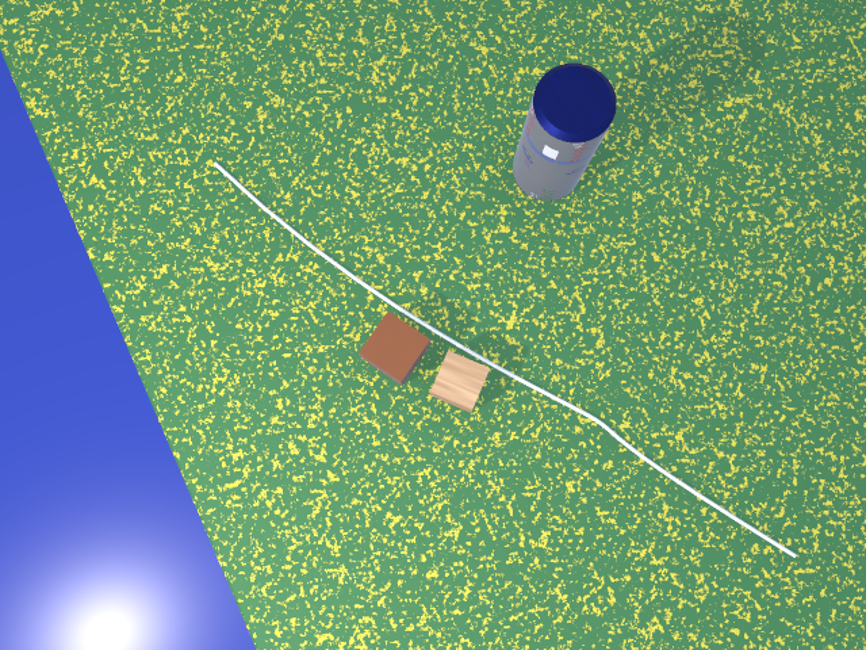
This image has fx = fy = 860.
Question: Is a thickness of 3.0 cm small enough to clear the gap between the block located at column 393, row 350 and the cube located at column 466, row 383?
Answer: No.

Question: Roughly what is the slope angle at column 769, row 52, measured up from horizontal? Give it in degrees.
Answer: 0

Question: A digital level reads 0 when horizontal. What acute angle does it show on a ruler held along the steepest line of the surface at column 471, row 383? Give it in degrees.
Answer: 0

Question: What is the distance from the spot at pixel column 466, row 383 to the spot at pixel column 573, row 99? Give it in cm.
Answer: 20.8

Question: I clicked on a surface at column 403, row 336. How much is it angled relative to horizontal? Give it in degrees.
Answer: 0

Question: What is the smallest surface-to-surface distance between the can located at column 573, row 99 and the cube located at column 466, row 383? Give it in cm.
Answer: 13.8

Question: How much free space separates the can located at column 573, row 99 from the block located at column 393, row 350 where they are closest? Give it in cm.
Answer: 13.9

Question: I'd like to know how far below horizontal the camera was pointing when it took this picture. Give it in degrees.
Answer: 81

